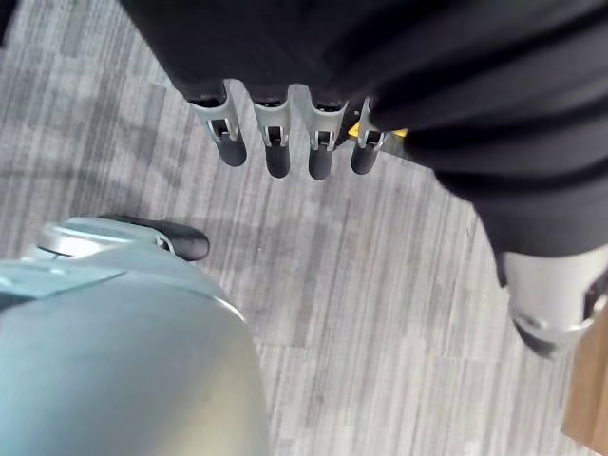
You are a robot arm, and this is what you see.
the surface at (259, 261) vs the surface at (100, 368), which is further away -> The more distant is the surface at (259, 261).
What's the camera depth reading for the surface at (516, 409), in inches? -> About 34.1 inches.
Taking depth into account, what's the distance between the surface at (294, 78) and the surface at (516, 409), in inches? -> They're about 44.5 inches apart.
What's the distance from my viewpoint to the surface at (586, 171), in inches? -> 2.4 inches, roughly.
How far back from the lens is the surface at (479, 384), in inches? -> 32.1 inches from the camera.
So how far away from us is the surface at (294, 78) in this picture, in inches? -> Estimated at 2.9 inches.
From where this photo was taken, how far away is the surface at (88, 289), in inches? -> Depth: 5.8 inches.
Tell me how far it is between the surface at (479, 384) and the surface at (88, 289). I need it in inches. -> I'd say 37.5 inches.
